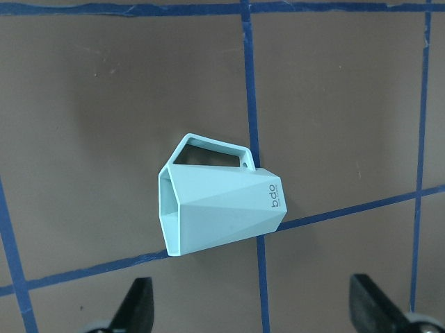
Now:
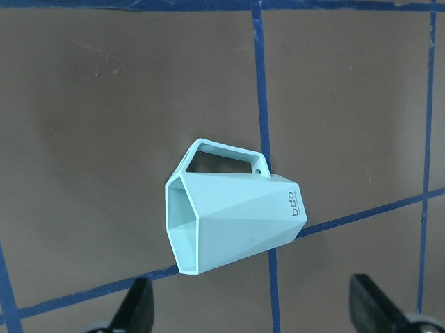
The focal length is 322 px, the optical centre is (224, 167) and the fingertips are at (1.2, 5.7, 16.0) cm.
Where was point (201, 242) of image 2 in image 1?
[183, 227]
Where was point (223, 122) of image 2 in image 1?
[213, 118]
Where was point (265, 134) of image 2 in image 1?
[254, 131]
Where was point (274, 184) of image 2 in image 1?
[257, 177]
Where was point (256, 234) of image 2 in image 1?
[236, 222]
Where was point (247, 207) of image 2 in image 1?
[225, 197]
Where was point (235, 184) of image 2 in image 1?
[218, 175]
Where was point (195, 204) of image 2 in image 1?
[177, 192]
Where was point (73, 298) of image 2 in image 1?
[74, 274]
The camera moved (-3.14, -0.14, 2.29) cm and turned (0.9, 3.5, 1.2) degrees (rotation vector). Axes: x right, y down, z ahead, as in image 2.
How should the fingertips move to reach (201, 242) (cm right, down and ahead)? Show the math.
Same point in image 1: (183, 227)
Lens distortion: small
Corrected for the turn = (183, 227) rotated by (-0.9, -3.5, -1.2) degrees = (164, 234)
Parallax in x = 164 − 201 = -37 px
Pixels from centre = 164 − 224 = -60 px
Depth = (focal length × move right − pixels from centre × move ahead) ÷ parallax = (322 × (-3.14) − (-60) × 2.29) ÷ (-37) = (-1011.08 − (-137.4)) ÷ (-37) = -873.68 ÷ (-37) = 23.6 cm
Right of the camera = (x − centre x) × depth ÷ focal length = (201 − 224) × 23.6 ÷ 322 = -1.7 cm
Down from the camera = (y − centre y) × depth ÷ focal length = (242 − 167) × 23.6 ÷ 322 = 5.5 cm
Offset = (right, down, depth) − fingertips = (-1.7, 5.5, 23.6) − (1.2, 5.7, 16.0) = (-2.9, -0.2, 7.6) cm
If I closed now, would that point be between the fingertips? no
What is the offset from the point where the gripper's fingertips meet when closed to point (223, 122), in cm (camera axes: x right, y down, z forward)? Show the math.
Same point in image 1: (213, 118)
Lens distortion: small
Corrected for the turn = (213, 118) rotated by (-0.9, -3.5, -1.2) degrees = (192, 123)
Parallax in x = 192 − 223 = -31 px
Pixels from centre = 192 − 224 = -32 px
Depth = (focal length × move right − pixels from centre × move ahead) ÷ parallax = (322 × (-3.14) − (-32) × 2.29) ÷ (-31) = (-1011.08 − (-73.28)) ÷ (-31) = -937.8 ÷ (-31) = 30.3 cm
Right of the camera = (x − centre x) × depth ÷ focal length = (223 − 224) × 30.3 ÷ 322 = -0.1 cm
Down from the camera = (y − centre y) × depth ÷ focal length = (122 − 167) × 30.3 ÷ 322 = -4.2 cm
Offset = (right, down, depth) − fingertips = (-0.1, -4.2, 30.3) − (1.2, 5.7, 16.0) = (-1.3, -9.9, 14.3) cm
If I closed now, would that point be between the fingertips? no
